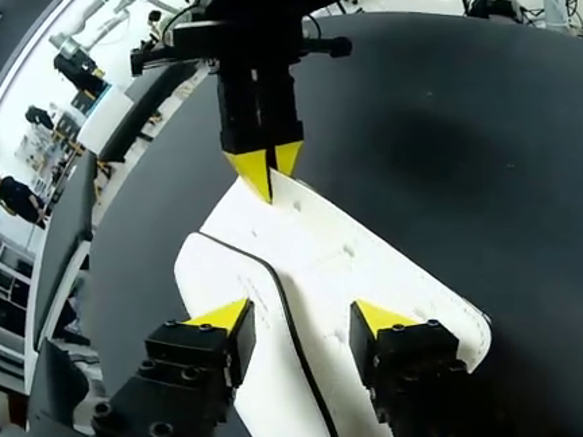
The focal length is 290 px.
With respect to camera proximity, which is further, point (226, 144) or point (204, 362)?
point (226, 144)

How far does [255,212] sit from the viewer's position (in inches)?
7.83

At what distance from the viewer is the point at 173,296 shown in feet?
0.995

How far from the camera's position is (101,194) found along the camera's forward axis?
146.76 inches

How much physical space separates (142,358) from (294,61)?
0.357 m

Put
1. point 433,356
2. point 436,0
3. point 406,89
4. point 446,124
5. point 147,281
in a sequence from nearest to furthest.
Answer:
point 433,356 → point 446,124 → point 406,89 → point 147,281 → point 436,0

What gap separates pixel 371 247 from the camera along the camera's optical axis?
138 millimetres

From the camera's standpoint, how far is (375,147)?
234 mm

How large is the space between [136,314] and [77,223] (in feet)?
2.668

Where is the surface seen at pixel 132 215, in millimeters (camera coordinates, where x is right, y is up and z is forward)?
(-302, 3, 485)

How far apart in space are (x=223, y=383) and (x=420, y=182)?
0.606 ft

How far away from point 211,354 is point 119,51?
5.043 meters

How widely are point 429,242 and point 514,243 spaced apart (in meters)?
0.059

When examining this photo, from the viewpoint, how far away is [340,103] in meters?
0.287

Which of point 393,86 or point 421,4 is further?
point 421,4

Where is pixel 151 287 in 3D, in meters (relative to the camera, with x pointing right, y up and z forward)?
(-0.184, -0.093, 0.338)

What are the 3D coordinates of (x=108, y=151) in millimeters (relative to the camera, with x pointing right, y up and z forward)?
(-883, 307, 1145)

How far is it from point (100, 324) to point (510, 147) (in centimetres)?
60.0

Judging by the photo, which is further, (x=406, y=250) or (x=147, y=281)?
(x=147, y=281)

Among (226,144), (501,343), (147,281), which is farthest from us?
(147,281)

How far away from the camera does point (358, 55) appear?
31.1 centimetres

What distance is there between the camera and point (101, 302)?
421 millimetres

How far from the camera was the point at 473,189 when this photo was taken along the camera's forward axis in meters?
0.169
